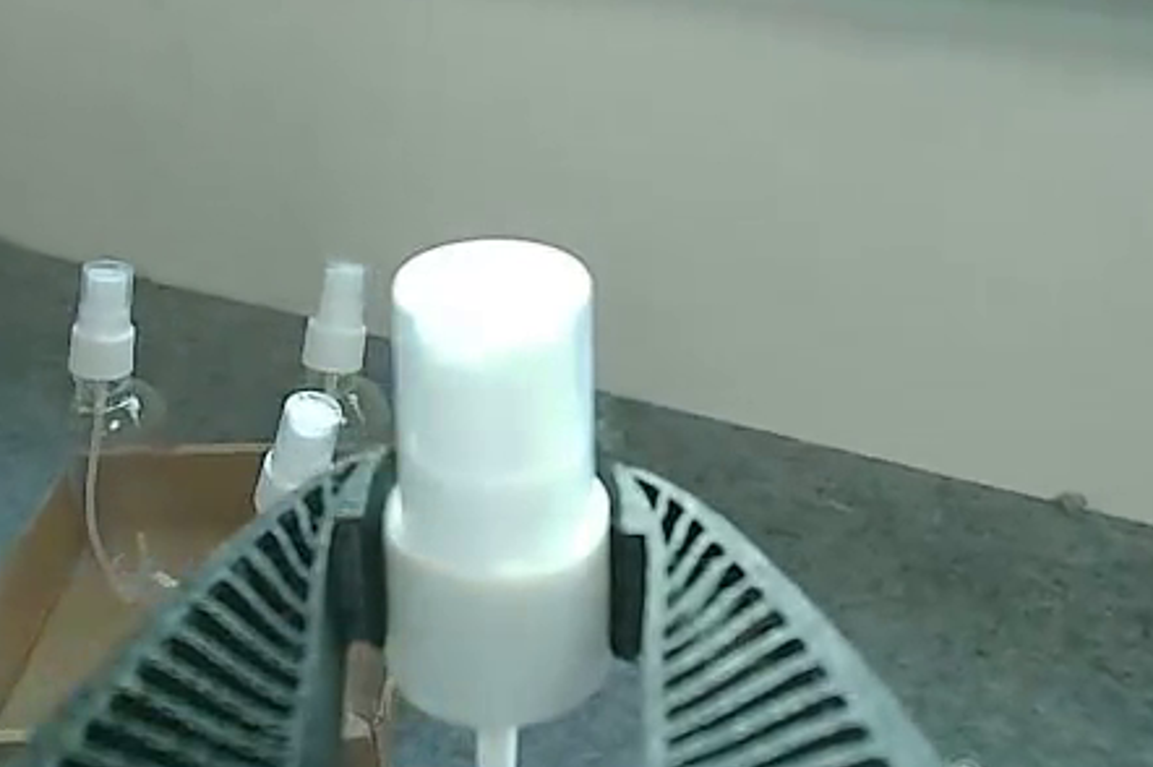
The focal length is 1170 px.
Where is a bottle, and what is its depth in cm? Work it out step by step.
Location: (118, 408)
Endpoints: (77, 435), (160, 427)
Size in pixels = √((160 - 77)² + (435 - 427)²) = 83 px
Actual size ≈ 3.1 cm
Distance from the camera = focal length · actual size / size in pixels = 1170 · 3.1 / 83 = 43.7 cm
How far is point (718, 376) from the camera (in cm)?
56.3
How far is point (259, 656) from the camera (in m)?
0.096
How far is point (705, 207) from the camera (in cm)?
52.1
